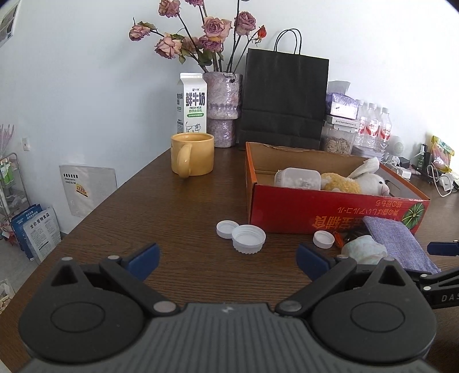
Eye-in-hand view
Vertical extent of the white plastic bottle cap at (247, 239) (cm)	1.7
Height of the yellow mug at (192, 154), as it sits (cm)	7.6
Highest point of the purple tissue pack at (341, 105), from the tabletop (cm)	20.8
